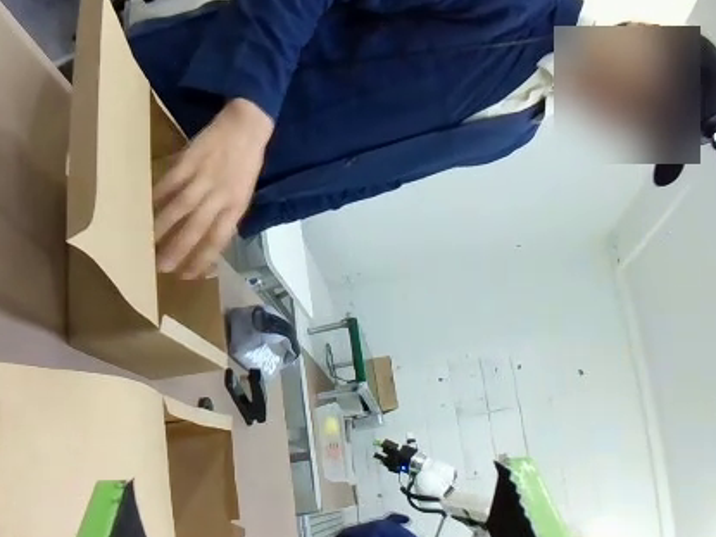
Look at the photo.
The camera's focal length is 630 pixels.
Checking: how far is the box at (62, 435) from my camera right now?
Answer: 31.6 cm
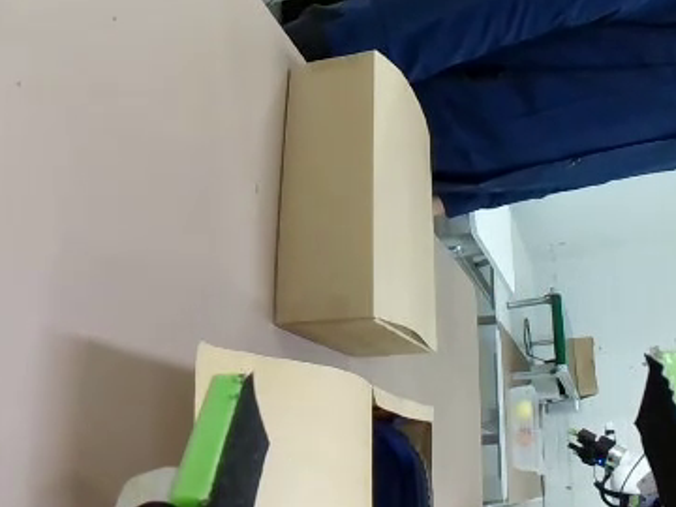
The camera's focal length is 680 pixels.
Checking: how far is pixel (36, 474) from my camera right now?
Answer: 29.8 cm
